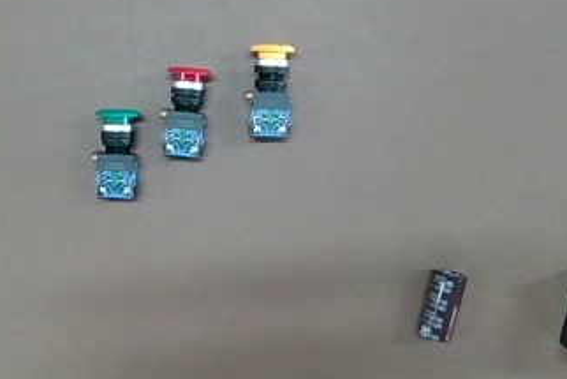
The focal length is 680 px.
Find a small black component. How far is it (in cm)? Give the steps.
Position in the image: (442, 302)
Opposite edges: (433, 341), (448, 272)
Size in pixels = √((448 - 433)² + (341 - 272)²) = 71 px
True size ≈ 6.3 cm
Depth = focal length · true size / size in pixels = 680 · 6.3 / 71 = 60.3 cm
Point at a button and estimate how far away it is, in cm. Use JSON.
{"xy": [118, 154], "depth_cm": 60.5}
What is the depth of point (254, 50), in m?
0.592
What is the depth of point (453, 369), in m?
0.638
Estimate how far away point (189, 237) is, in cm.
63.1
